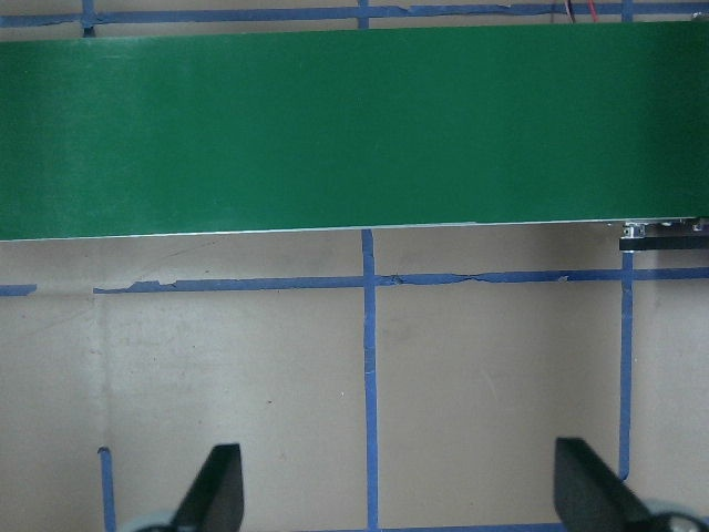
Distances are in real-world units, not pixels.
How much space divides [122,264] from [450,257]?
0.982 ft

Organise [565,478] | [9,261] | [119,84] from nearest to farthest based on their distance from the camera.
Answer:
[565,478] < [119,84] < [9,261]

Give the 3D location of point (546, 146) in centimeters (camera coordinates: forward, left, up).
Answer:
(39.4, -14.5, 9.1)

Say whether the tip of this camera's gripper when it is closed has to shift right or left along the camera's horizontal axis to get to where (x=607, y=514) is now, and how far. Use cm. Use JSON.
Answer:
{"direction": "right", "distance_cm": 4.4}

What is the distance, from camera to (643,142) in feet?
1.30

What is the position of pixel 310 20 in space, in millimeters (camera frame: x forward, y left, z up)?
(455, 41, 217)

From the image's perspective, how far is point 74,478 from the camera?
0.48 m

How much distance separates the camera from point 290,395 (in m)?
0.48

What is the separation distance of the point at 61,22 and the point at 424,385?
461mm

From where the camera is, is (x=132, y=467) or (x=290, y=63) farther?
(x=132, y=467)

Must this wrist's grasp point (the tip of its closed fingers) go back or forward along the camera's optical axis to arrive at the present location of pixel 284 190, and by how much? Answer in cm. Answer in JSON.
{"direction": "forward", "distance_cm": 23.4}

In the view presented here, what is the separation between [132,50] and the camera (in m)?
0.39

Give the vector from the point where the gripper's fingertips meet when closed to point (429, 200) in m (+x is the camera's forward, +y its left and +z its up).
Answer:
(0.235, -0.044, 0.108)

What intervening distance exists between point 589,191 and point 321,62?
0.745 feet

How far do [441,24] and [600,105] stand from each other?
15.7cm

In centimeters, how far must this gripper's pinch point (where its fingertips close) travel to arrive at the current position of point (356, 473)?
35.6

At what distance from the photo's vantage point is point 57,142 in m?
0.39

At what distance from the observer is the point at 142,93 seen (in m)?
0.39

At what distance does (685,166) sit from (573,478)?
356 millimetres

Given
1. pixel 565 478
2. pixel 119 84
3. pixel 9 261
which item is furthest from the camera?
pixel 9 261

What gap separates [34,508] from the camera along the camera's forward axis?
486mm

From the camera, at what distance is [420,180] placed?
1.294 feet

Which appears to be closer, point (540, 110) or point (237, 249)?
point (540, 110)

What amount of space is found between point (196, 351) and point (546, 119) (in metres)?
0.36

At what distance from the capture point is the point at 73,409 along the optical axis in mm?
480

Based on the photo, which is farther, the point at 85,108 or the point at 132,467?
the point at 132,467

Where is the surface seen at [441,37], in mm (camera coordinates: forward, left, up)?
(389, -64, 173)
